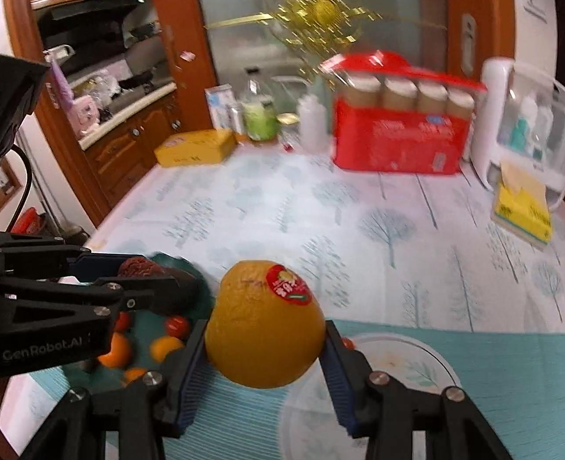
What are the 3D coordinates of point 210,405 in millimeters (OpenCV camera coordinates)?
(-72, 180, 227)

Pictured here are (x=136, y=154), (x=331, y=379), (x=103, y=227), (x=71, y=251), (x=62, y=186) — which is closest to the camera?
(x=331, y=379)

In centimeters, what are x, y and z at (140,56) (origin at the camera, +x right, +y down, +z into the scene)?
(-112.4, -147.0, 164.8)

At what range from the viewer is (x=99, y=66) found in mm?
1394

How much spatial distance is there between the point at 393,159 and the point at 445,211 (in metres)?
0.139

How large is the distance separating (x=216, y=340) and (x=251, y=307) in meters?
0.020

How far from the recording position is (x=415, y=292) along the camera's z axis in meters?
0.307

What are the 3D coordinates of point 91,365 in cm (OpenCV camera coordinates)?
(-23.8, 16.4, 24.0)

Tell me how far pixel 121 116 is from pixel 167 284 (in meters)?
1.527

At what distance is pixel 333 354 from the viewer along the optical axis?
0.303 feet

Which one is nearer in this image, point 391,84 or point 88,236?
point 391,84

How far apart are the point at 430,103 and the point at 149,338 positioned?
22.40 inches

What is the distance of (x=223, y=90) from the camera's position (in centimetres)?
62.4

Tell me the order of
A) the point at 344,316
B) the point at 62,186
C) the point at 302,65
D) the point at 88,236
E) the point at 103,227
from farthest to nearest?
the point at 88,236 → the point at 62,186 → the point at 302,65 → the point at 103,227 → the point at 344,316

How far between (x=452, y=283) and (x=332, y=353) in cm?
30.5

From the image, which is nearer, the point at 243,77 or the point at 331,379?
the point at 331,379

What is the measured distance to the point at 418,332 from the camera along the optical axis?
267 millimetres

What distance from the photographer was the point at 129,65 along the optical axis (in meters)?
1.699

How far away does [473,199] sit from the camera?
436mm

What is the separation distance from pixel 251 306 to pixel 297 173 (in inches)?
17.97

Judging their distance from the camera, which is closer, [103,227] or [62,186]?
[103,227]

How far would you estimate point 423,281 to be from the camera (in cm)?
31.8

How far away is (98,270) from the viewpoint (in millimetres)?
139
